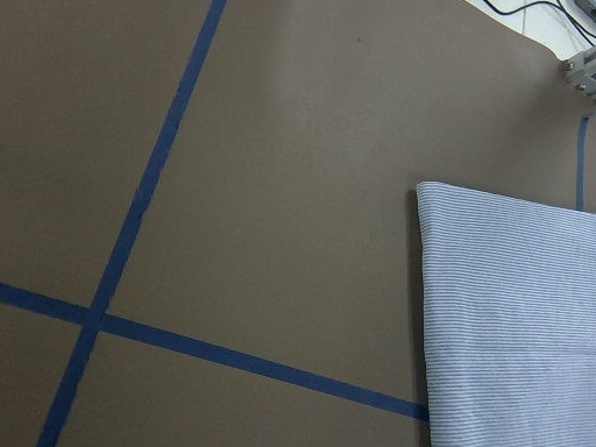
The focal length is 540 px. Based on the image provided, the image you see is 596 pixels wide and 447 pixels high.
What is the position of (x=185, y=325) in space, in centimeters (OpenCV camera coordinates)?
(-6.9, 6.2, 33.7)

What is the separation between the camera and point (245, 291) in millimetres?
359

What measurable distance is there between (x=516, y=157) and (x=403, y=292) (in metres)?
0.20

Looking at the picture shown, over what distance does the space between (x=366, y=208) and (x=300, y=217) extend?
5.8cm

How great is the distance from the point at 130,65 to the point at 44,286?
0.506 feet

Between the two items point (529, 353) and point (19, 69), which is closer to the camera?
point (19, 69)

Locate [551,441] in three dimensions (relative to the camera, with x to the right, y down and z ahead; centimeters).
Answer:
(20.2, 17.4, 42.9)

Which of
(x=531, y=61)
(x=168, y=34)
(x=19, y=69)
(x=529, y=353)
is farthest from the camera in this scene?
(x=531, y=61)

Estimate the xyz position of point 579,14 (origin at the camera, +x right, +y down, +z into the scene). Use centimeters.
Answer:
(43.7, -32.5, 81.2)

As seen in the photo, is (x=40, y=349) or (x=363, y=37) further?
(x=363, y=37)

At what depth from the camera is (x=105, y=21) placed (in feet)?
1.20

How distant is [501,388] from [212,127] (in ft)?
0.97

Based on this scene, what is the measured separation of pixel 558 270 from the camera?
49.1 centimetres

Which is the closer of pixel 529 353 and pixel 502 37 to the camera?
pixel 529 353

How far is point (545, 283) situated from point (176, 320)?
32.9 cm

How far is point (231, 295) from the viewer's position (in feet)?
1.16

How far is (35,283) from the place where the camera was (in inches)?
12.14

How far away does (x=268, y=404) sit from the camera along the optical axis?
1.137 feet

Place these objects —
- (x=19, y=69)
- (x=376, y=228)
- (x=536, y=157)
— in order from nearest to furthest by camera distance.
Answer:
(x=19, y=69) → (x=376, y=228) → (x=536, y=157)

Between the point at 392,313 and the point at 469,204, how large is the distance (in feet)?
0.42

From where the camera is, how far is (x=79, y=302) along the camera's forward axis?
31.5 cm

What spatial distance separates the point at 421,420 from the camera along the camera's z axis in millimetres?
391

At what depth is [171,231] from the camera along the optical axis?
0.35m
